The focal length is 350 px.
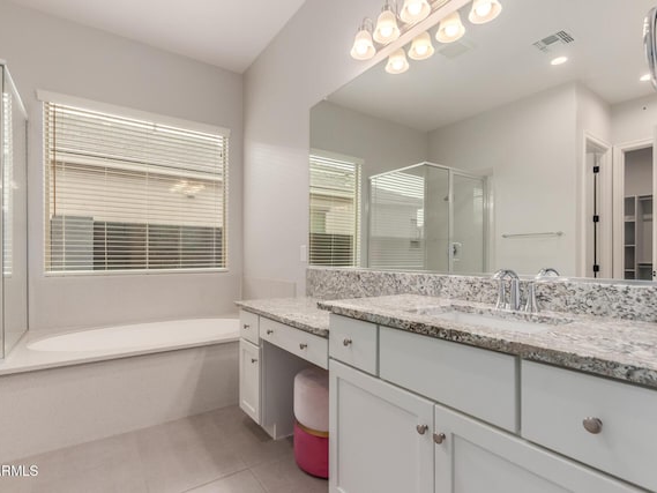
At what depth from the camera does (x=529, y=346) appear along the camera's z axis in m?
0.72

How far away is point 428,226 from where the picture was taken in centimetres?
166

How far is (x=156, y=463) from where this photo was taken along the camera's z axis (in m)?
1.78

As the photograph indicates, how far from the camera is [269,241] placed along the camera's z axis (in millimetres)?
2965

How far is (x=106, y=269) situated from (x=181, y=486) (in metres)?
1.93

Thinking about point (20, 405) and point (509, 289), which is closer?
point (509, 289)

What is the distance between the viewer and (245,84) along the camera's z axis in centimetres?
342

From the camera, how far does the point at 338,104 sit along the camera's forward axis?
2167 mm

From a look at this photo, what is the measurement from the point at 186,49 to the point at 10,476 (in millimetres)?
3150

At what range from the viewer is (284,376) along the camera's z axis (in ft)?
6.43

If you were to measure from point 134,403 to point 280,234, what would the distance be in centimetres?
148

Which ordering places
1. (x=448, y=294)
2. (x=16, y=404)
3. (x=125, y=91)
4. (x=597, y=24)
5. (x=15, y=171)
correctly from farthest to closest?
(x=125, y=91) > (x=15, y=171) > (x=16, y=404) > (x=448, y=294) > (x=597, y=24)

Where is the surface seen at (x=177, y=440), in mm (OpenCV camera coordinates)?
(-873, 1119, 2006)

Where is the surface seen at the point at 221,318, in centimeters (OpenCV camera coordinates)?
(-98, 65, 316)

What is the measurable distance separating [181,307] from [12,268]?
1.22 metres

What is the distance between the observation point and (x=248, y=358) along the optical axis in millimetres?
2016

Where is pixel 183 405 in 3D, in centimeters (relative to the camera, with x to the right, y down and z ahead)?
(-95, 104, 228)

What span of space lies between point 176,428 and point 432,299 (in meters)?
1.77

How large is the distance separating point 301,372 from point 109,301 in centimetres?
195

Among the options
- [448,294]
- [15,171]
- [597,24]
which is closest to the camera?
[597,24]

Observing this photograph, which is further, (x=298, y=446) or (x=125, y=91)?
(x=125, y=91)

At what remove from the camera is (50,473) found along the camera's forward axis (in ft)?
5.55

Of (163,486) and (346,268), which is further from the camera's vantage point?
(346,268)
